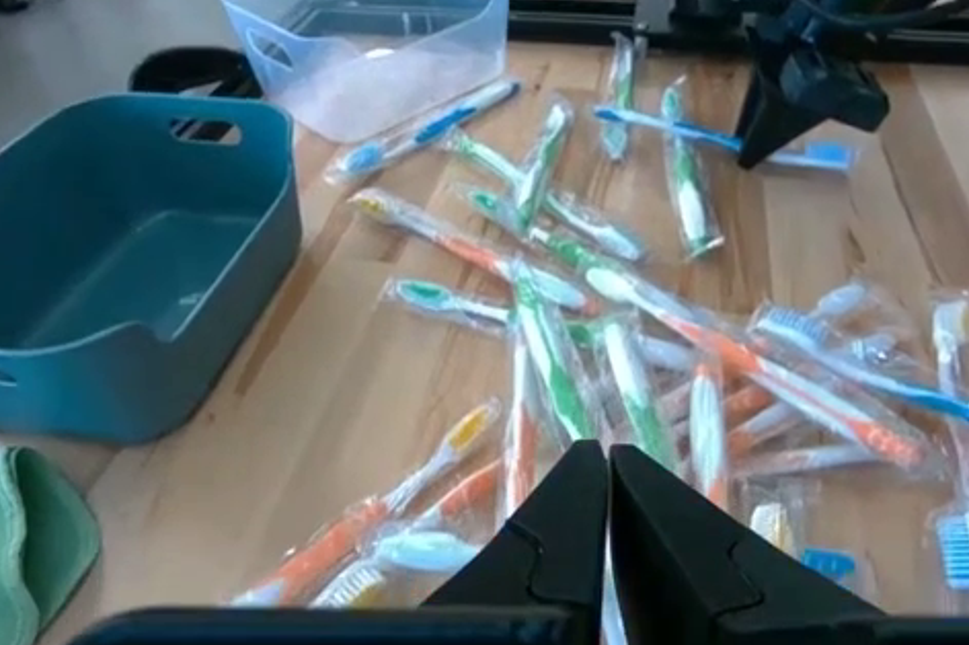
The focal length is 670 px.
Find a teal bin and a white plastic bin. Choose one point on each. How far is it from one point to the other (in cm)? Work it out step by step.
Teal bin: at (83, 272), depth ≈ 39.3 cm
White plastic bin: at (366, 56), depth ≈ 47.6 cm
Offset across the image ≈ 22.3 cm
Depth offset = 47.6 − 39.3 = 8.3 cm
Straight-line distance = √(offset across the image² + depth offset²) = √(22.3² + 8.3²) = 23.8 cm
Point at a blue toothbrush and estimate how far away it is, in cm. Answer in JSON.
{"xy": [785, 323], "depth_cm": 32.1}
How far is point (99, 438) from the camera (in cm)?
31.0
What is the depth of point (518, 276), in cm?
37.9
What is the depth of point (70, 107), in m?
0.38
